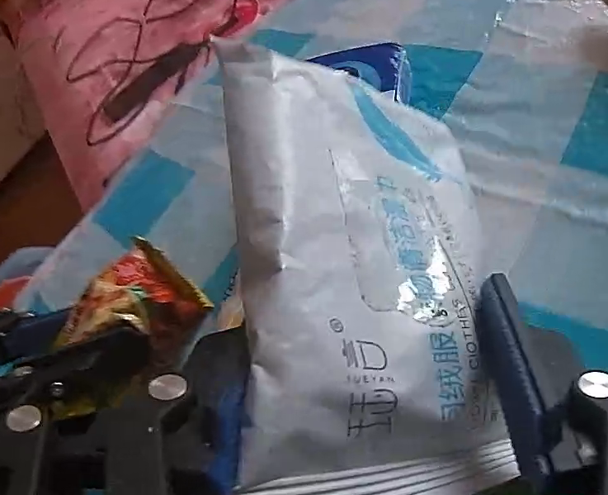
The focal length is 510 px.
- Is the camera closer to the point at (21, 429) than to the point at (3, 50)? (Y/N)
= Y
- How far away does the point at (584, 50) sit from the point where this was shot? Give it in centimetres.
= 19.1
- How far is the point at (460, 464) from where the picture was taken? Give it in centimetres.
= 10.4
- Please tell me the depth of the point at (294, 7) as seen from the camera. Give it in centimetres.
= 32.2
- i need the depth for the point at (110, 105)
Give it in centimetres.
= 59.4
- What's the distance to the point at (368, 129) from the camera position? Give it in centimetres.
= 12.2
